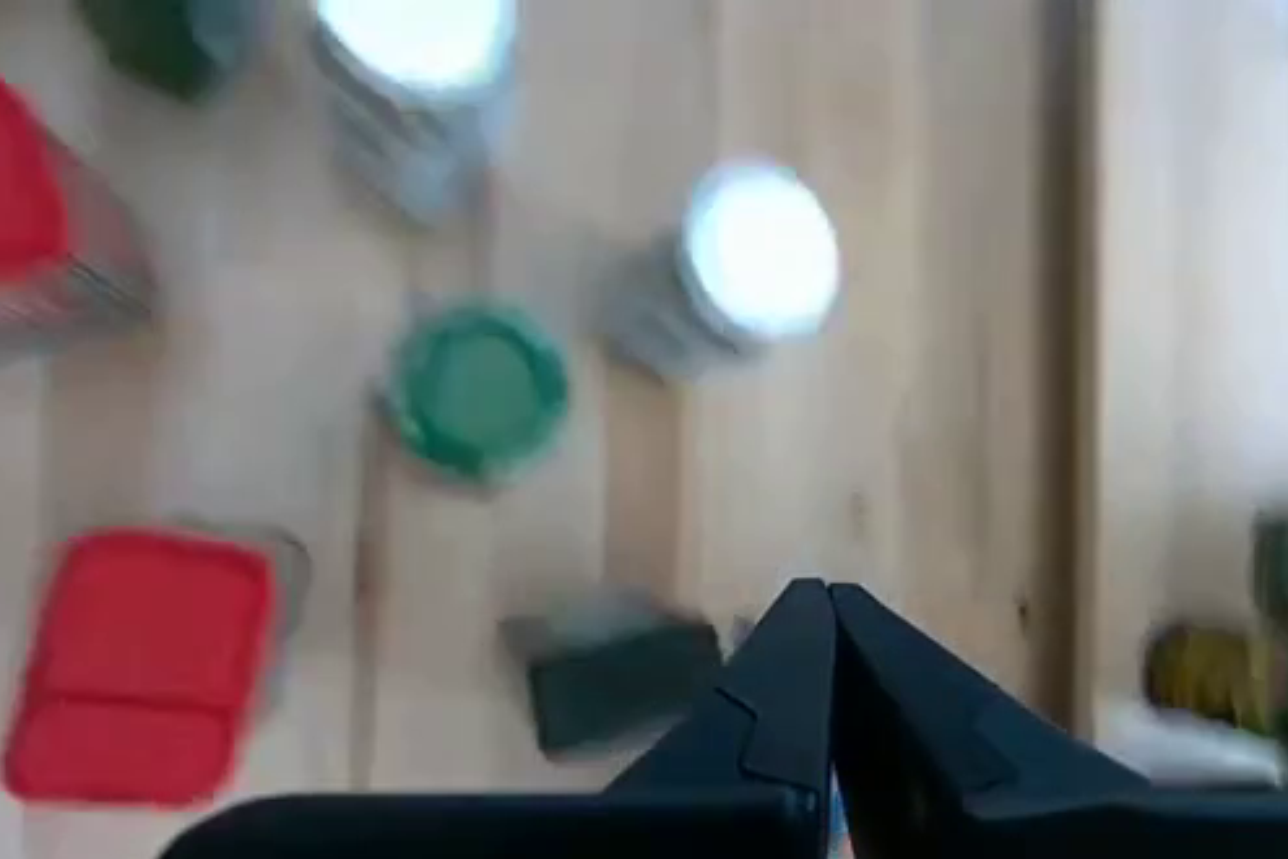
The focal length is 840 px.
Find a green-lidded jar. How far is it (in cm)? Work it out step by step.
Location: (477, 381)
Edges: (401, 341), (553, 436)
Span in pixels = sqrt((553 - 401)**2 + (436 - 341)**2) = 179 px
True span ~ 4.2 cm
Distance = focal length * true span / span in pixels = 840 * 4.2 / 179 = 19.7 cm
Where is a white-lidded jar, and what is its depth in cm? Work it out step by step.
Location: (724, 295)
Edges: (671, 237), (797, 337)
Span in pixels = sqrt((797 - 671)**2 + (337 - 237)**2) = 161 px
True span ~ 4.5 cm
Distance = focal length * true span / span in pixels = 840 * 4.5 / 161 = 23.5 cm
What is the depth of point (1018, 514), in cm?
40.0
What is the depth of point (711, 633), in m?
0.26
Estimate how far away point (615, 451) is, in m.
0.33
